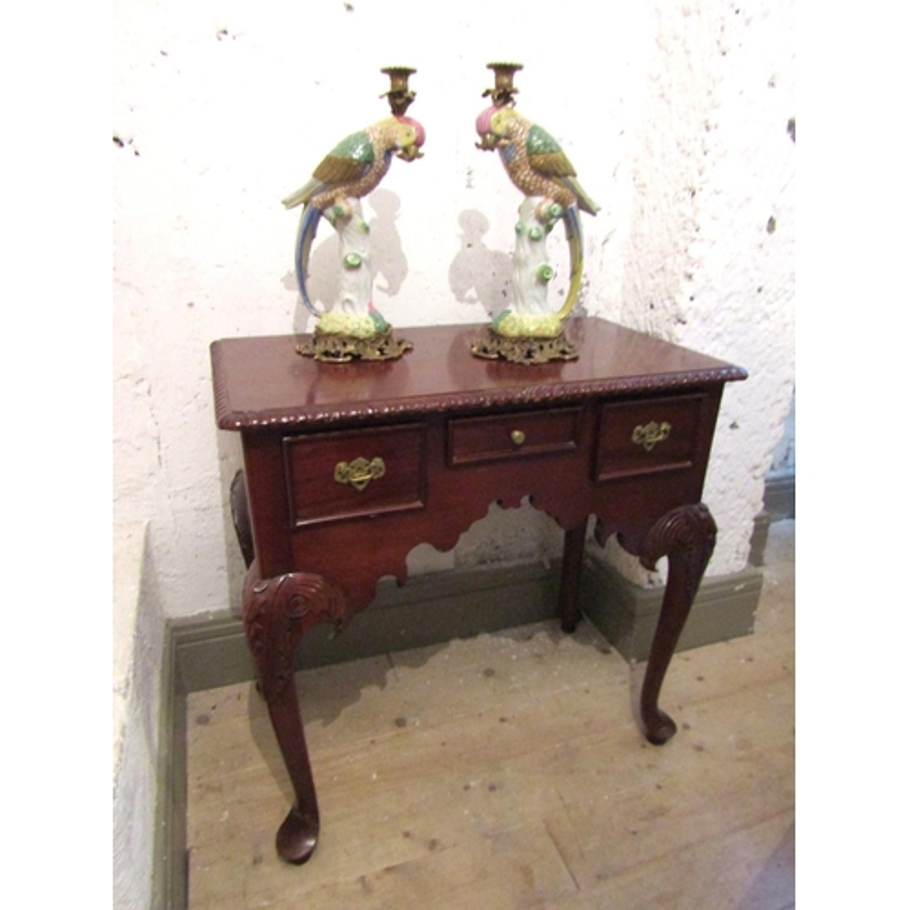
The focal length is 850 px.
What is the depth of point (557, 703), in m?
1.68
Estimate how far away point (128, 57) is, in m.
1.29
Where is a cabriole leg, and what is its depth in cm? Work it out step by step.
Position in the image: (277, 683)
Edges: (284, 577), (299, 861)
Span in pixels = sqrt((299 - 284)**2 + (861 - 577)**2) = 284 px
Actual span ~ 40.6 cm
Depth = focal length * actual span / span in pixels = 850 * 40.6 / 284 = 121.5 cm
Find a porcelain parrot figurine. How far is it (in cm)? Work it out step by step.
Position in the image: (535, 213)
Edges: (517, 68), (550, 337)
Span in pixels = sqrt((550 - 517)**2 + (337 - 68)**2) = 271 px
Actual span ~ 41.4 cm
Depth = focal length * actual span / span in pixels = 850 * 41.4 / 271 = 129.9 cm
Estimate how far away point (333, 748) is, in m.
1.56
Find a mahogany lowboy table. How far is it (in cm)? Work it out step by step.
Position in the image: (448, 475)
Edges: (255, 534), (743, 377)
Span in pixels = sqrt((743 - 255)**2 + (534 - 377)**2) = 513 px
Actual span ~ 74.0 cm
Depth = focal length * actual span / span in pixels = 850 * 74.0 / 513 = 122.6 cm
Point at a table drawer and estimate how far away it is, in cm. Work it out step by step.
Position in the image: (355, 474)
Edges: (288, 485), (423, 461)
Span in pixels = sqrt((423 - 288)**2 + (485 - 461)**2) = 137 px
Actual span ~ 18.8 cm
Depth = focal length * actual span / span in pixels = 850 * 18.8 / 137 = 116.6 cm
